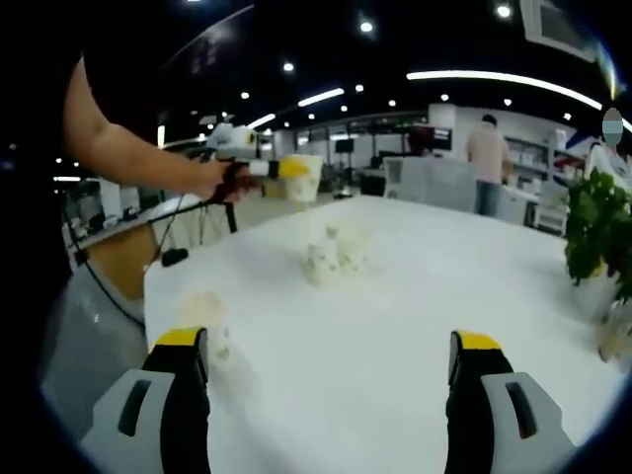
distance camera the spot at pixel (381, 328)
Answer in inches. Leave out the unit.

11.2

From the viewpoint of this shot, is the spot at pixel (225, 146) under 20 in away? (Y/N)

Y

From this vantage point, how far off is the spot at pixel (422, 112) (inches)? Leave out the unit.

170.1

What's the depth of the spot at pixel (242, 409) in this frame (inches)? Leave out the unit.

6.4

